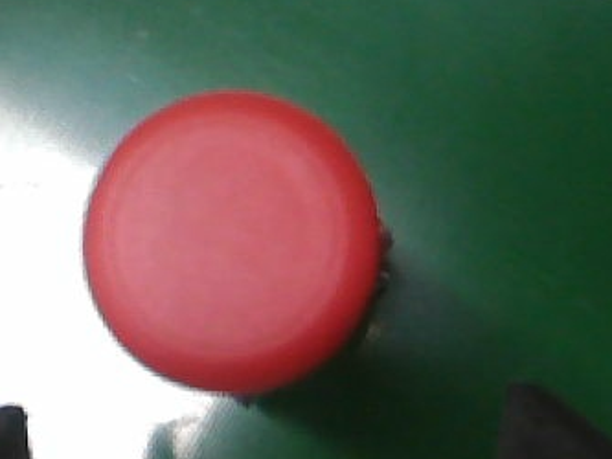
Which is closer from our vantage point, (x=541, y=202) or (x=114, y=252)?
(x=114, y=252)

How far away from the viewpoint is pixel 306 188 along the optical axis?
0.102 m

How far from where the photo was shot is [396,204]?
0.619 feet

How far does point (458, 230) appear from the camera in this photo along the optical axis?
187 mm

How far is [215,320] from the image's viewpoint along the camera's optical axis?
0.100m

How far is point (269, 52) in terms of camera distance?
0.640ft

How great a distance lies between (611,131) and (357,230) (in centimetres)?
10.6

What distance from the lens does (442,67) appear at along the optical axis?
0.634 feet

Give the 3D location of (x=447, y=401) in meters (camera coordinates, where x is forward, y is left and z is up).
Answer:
(0.182, -0.028, -0.034)

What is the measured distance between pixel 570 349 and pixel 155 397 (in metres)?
0.084

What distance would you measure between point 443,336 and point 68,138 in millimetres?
90

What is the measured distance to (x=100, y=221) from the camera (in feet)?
0.340

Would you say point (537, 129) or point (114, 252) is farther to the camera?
point (537, 129)

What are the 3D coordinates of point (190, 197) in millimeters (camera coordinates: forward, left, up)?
(103, 13, 4)

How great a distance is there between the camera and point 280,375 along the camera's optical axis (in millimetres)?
101

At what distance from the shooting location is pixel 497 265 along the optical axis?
0.611ft

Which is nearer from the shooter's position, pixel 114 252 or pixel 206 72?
pixel 114 252

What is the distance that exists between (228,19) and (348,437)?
92mm

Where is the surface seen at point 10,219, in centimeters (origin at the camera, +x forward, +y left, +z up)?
(19.1, 6.3, 0.2)

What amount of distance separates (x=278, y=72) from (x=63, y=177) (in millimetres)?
51

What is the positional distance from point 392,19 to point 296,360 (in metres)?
0.114
